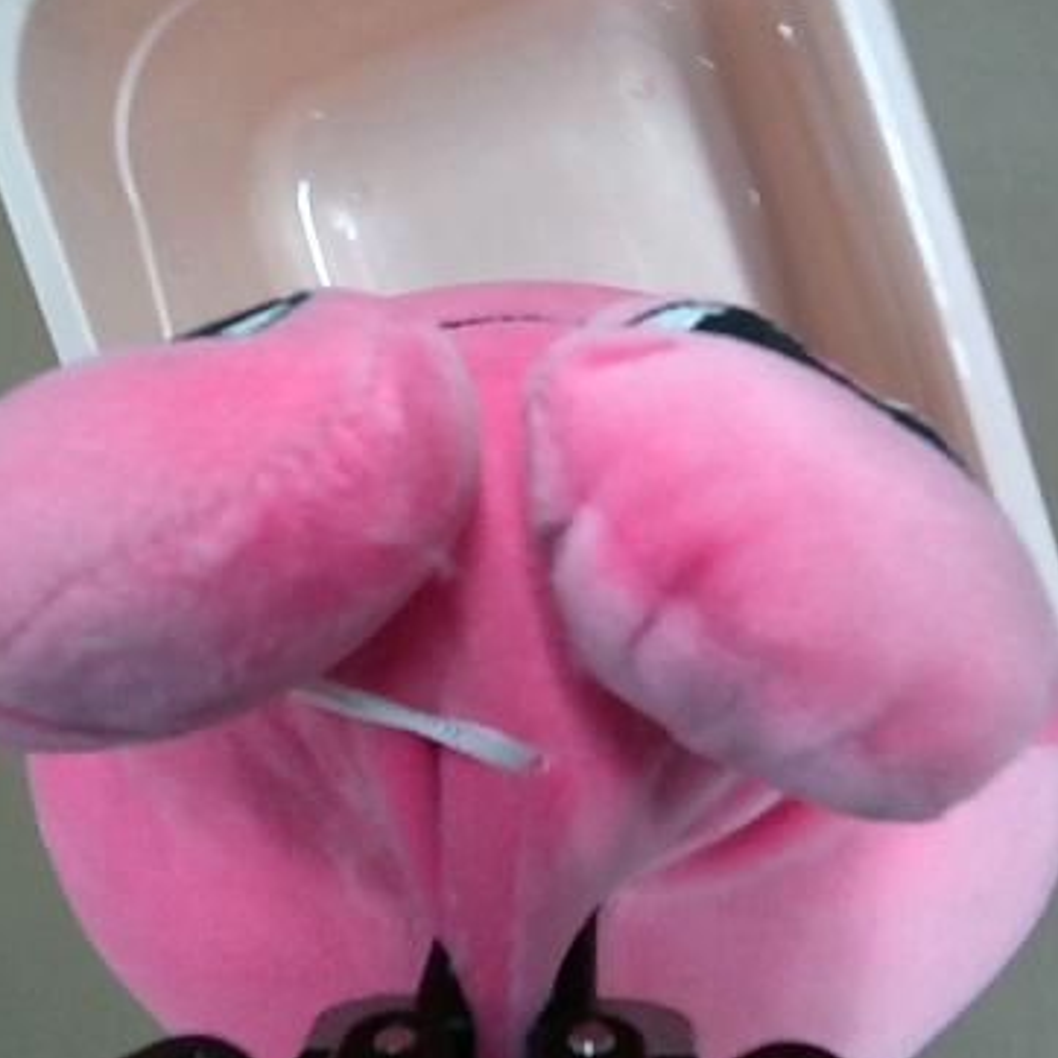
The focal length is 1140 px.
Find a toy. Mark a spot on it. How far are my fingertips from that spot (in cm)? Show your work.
Where the fingertips would meet: pixel (529, 960), depth ≈ 16.4 cm
Toy: pixel (469, 618), depth ≈ 14.3 cm
Forward = object depth - fingertip depth = 14.3 - 16.4 = -2.1 cm
Right of the fingertips ≈ -0.6 cm
Down from the fingertips ≈ -5.1 cm
Total distance = √(forward² + right² + down²) = √((-2.1)² + (-0.6)² + (-5.1)²) = 5.5 cm
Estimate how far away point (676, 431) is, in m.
0.138
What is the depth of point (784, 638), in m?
0.128
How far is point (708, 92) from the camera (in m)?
0.420
